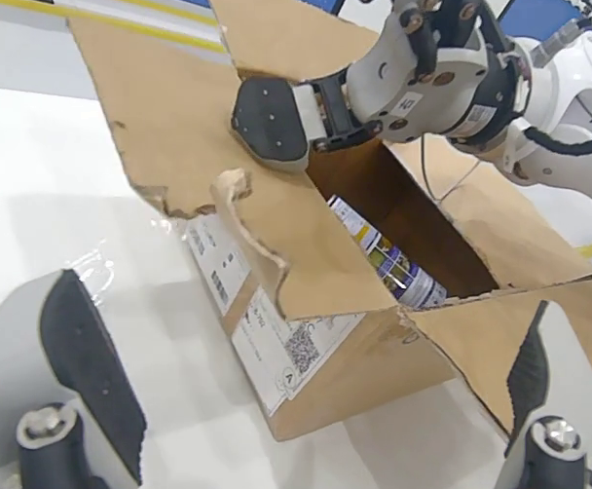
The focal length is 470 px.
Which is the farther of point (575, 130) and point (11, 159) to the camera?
point (11, 159)

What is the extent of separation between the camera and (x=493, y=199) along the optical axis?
1.528 ft

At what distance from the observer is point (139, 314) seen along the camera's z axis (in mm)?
364

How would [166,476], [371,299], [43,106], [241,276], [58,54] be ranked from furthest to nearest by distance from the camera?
1. [58,54]
2. [43,106]
3. [241,276]
4. [166,476]
5. [371,299]

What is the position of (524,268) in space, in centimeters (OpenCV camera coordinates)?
(20.1, 2.1, 40.1)

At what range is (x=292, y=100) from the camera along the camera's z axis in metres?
0.28

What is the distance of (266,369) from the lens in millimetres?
337

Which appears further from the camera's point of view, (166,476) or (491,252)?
(491,252)

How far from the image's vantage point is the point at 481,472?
1.294 ft

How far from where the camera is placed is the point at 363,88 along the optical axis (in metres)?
0.27

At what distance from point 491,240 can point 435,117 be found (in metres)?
0.19

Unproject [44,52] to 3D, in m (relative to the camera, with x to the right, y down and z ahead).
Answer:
(-0.900, -0.687, 1.714)

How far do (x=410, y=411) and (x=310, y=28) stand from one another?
1.239ft

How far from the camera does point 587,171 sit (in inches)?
11.96

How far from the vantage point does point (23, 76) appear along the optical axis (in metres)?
1.56

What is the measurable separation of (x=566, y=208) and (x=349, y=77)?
3580 mm

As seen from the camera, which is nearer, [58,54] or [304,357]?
[304,357]

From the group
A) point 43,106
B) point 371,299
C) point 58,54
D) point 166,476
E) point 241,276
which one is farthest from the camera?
point 58,54

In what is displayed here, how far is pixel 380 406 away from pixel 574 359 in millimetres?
325

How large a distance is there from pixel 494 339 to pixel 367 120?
14.3 centimetres

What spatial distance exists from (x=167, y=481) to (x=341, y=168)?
34.7 cm

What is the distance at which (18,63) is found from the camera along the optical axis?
1.60 metres

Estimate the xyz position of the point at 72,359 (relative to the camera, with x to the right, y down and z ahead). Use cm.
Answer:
(-4.4, 2.3, 9.1)
